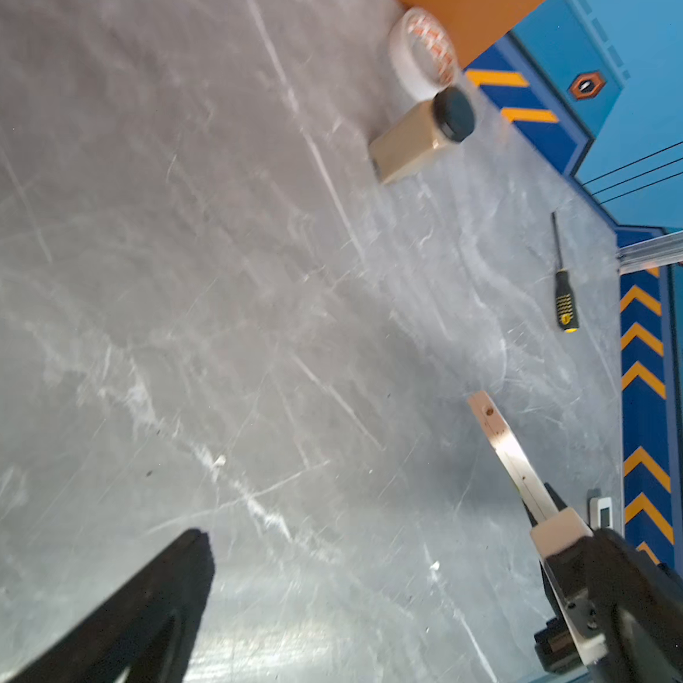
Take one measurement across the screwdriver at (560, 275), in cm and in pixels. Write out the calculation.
True span ≈ 19.0 cm
Edges: (551, 215), (569, 332)
Apparent span = sqrt((569 - 551)^2 + (332 - 215)^2) = 118 px
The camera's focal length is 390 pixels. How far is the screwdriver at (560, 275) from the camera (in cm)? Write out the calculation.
Depth = focal length * true span / apparent span = 390 * 19.0 / 118 = 62.8 cm
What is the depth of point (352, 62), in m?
0.414
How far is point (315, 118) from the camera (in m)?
0.375
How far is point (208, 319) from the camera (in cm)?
29.1
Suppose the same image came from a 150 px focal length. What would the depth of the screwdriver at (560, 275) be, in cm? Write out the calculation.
Depth = focal length * true span / apparent span = 150 * 19.0 / 118 = 24.2 cm
